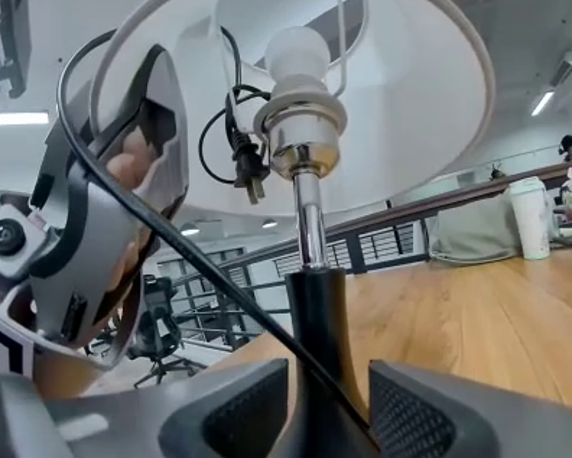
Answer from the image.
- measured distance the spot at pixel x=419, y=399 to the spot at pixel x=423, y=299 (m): 0.37
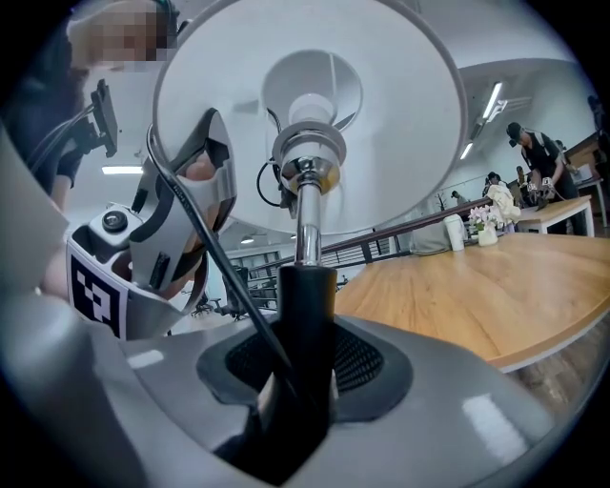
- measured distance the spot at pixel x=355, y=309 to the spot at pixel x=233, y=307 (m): 1.95
